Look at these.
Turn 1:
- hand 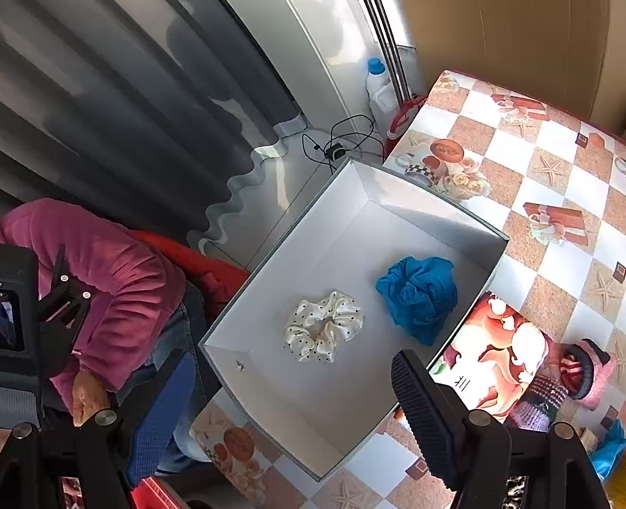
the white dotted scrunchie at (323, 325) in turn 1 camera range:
15 inches.
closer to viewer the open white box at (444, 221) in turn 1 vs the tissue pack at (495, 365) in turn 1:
The tissue pack.
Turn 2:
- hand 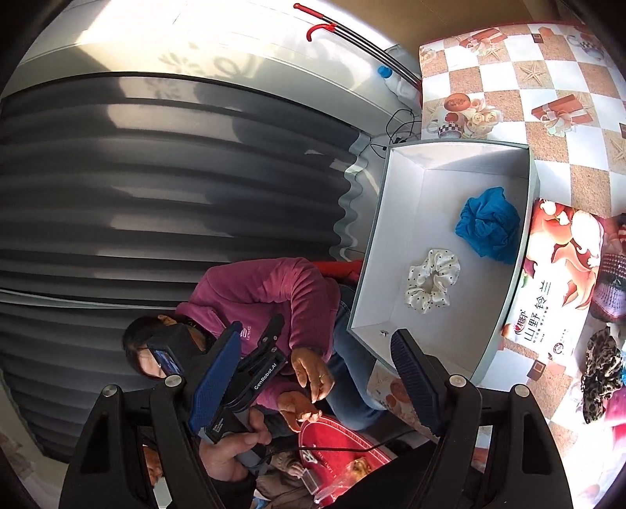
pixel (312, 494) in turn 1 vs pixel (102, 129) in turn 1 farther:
Pixel (102, 129) in turn 1.
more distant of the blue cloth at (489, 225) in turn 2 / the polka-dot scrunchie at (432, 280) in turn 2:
The polka-dot scrunchie.
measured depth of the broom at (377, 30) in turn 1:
26 inches.
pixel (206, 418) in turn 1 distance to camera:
15 inches.
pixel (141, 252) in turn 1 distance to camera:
20 inches.
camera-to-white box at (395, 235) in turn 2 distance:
14 inches.
